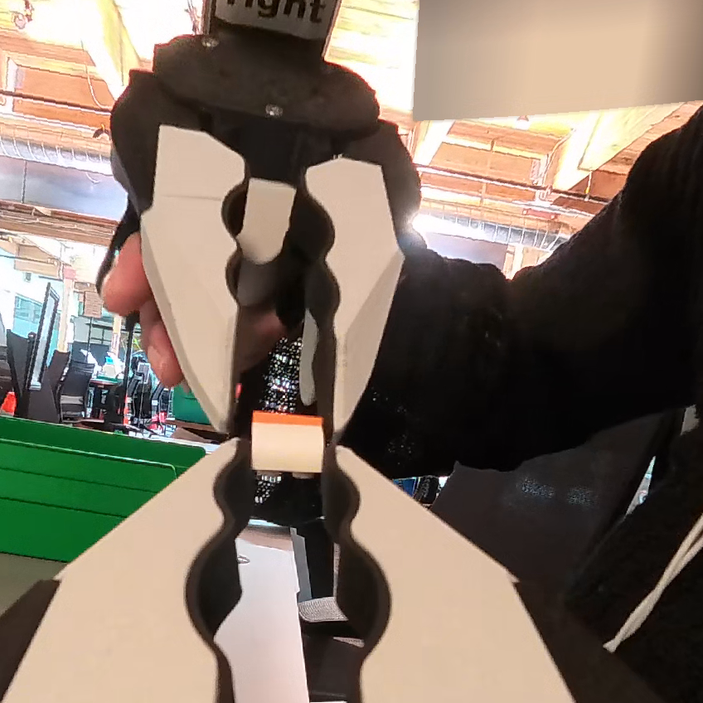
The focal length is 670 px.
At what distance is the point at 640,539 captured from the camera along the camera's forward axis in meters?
0.27

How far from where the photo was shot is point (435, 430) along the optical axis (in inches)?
16.12

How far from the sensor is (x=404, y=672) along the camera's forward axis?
0.07 m

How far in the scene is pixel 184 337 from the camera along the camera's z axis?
16.2 cm

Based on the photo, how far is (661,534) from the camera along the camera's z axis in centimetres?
25.8

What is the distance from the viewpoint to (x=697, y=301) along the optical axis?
0.35 metres

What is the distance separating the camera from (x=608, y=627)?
25.1 cm

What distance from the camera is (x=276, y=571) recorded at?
0.65m

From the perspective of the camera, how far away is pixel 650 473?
0.82 metres
